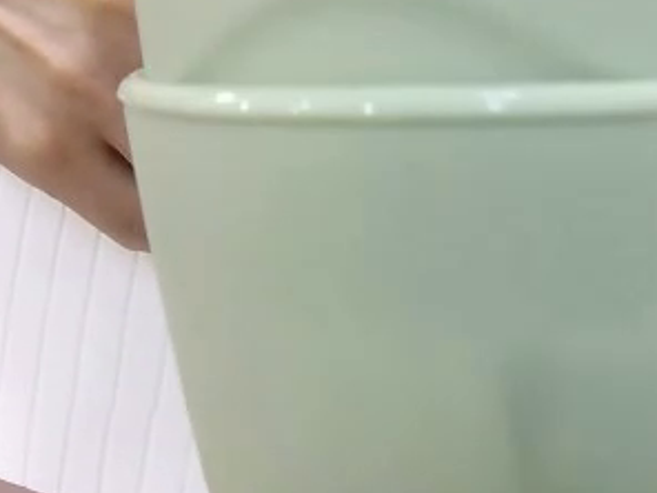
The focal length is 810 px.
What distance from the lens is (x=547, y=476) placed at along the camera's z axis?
6.9cm

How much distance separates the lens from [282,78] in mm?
63

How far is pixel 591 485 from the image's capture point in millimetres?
69

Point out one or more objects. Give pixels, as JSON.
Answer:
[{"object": "basket wall", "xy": [56, 369]}]

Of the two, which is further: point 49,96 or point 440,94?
point 49,96

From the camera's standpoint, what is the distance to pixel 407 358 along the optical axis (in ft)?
0.217

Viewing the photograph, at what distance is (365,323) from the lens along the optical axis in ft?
0.216

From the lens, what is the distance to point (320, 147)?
0.200 feet

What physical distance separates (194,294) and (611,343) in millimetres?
38

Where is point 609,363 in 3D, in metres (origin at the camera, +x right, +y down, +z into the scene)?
(0.024, 0.010, 0.064)

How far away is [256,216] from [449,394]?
0.86 inches

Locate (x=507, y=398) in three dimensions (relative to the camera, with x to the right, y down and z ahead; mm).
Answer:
(15, 13, 66)

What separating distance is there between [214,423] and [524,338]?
3.4 centimetres

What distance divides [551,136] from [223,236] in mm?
29

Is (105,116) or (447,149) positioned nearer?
(447,149)

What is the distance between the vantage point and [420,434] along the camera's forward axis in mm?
69

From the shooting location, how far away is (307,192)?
0.206 feet
